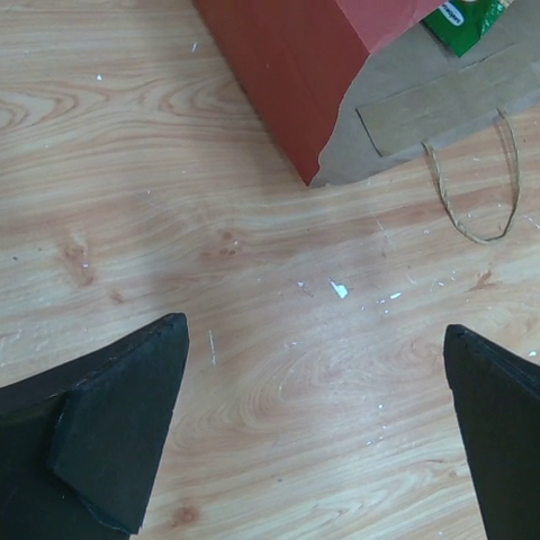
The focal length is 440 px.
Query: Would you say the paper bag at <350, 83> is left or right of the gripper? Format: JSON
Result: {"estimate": "right"}
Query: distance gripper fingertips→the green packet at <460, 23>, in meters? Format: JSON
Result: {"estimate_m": 0.302}
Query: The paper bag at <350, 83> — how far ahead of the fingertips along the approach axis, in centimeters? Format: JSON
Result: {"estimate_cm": 8.0}
